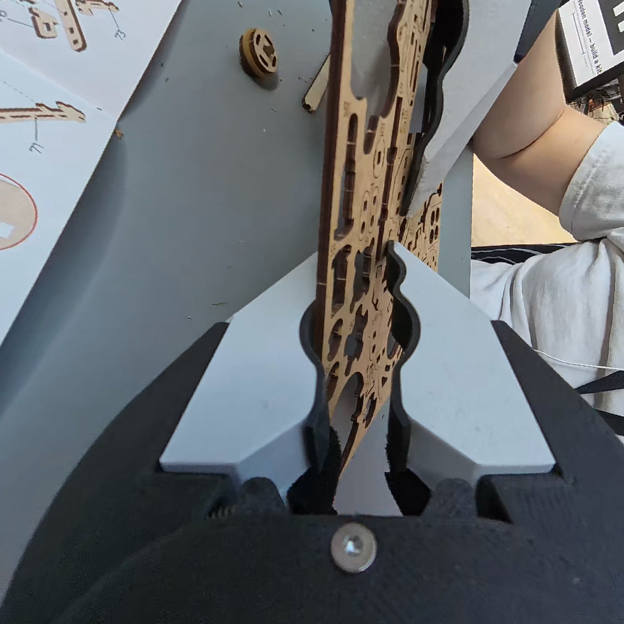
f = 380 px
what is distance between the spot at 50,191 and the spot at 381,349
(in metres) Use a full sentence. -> The real-world distance between the spot at 50,191 and the spot at 381,349 is approximately 0.124 m.
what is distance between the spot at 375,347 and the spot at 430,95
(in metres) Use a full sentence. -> The real-world distance between the spot at 375,347 and the spot at 430,95 is approximately 0.099 m.
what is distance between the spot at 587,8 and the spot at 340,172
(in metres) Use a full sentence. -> The real-world distance between the spot at 587,8 and the spot at 340,172 is approximately 0.957 m.
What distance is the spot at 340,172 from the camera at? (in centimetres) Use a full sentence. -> The distance between the lens and the spot at 340,172 is 8.9 cm.
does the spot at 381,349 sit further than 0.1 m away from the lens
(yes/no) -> yes
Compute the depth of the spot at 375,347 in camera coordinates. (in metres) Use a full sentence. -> In camera coordinates, the spot at 375,347 has a depth of 0.151 m.
